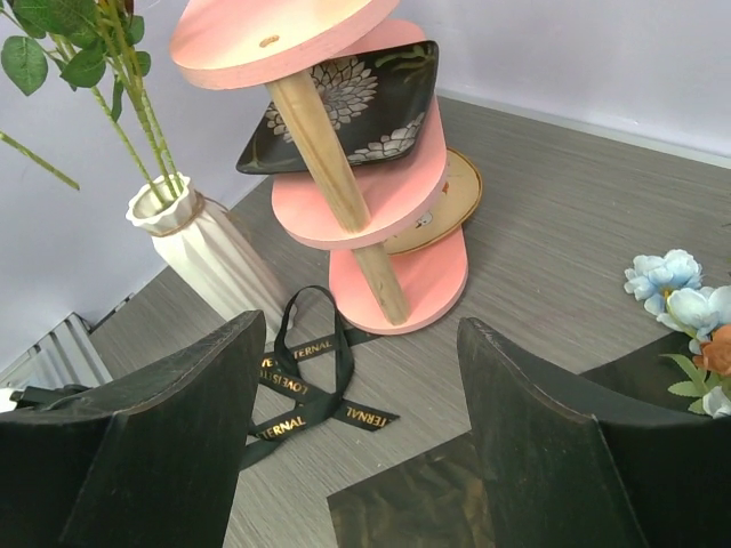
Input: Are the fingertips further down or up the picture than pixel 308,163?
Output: down
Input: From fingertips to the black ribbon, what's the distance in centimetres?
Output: 37.5
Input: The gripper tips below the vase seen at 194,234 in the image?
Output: yes
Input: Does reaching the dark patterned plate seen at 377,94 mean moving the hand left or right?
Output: right
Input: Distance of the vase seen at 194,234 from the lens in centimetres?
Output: 44.0
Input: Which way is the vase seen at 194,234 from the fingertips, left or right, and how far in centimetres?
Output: 16.8 left
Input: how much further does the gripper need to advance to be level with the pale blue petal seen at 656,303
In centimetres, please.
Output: 18.7
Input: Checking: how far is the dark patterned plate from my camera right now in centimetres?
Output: 47.8
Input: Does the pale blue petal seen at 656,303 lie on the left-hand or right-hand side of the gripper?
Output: right
